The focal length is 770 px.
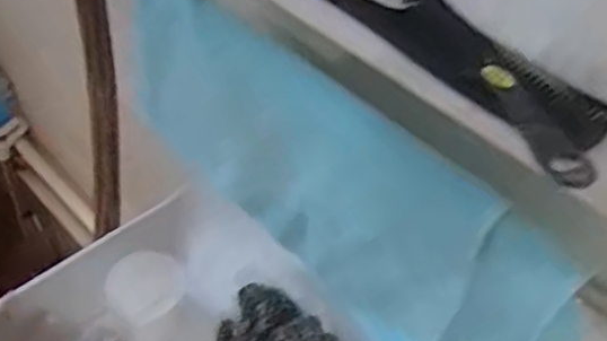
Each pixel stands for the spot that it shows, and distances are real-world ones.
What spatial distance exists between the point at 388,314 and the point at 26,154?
1.013m

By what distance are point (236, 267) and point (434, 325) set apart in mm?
365

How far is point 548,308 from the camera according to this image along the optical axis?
424mm

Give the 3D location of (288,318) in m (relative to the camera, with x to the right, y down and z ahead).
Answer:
(-0.015, 0.139, 0.725)

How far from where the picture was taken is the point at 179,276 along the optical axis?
0.737 meters

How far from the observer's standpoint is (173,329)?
0.740 m

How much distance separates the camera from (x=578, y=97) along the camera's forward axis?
1.247 ft

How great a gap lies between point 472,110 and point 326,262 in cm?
22.5

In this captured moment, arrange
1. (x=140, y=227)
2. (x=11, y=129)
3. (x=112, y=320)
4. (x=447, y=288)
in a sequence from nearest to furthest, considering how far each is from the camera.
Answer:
1. (x=447, y=288)
2. (x=112, y=320)
3. (x=140, y=227)
4. (x=11, y=129)

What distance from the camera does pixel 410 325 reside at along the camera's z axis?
0.514 metres

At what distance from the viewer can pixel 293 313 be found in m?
0.727

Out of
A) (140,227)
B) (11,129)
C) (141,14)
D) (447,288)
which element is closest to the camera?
(447,288)

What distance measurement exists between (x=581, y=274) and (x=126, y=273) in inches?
17.56

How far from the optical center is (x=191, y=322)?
74.2 cm

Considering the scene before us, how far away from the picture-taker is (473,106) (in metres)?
0.372

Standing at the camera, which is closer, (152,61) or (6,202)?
(152,61)

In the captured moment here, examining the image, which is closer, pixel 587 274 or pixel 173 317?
pixel 587 274

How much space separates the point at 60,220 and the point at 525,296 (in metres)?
1.178

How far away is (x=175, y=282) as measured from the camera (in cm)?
73.5

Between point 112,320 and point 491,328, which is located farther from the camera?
point 112,320

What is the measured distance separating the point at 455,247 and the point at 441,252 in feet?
0.038

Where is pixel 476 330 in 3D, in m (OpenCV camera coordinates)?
(0.106, 0.098, 0.488)

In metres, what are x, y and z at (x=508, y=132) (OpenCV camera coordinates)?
(0.095, -0.018, 0.368)
